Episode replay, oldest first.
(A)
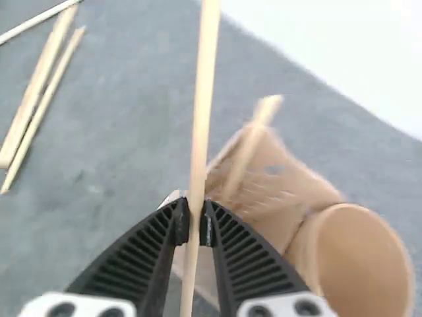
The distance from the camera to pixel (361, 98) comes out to 49.9 cm.
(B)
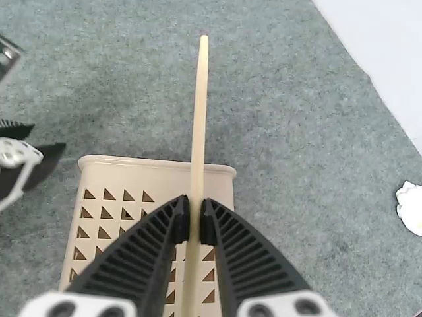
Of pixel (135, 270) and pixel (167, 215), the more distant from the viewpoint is pixel (167, 215).
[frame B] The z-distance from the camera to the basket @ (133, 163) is 25.2 cm.
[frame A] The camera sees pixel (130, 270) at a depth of 9.0 cm.
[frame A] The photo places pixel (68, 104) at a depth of 30.4 cm.
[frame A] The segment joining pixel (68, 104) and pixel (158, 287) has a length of 26.8 cm.
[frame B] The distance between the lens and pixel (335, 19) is 49.6 cm.
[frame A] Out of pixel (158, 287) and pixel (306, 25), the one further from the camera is pixel (306, 25).
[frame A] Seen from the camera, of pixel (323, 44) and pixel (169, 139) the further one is pixel (323, 44).
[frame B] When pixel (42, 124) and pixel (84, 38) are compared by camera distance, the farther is pixel (84, 38).
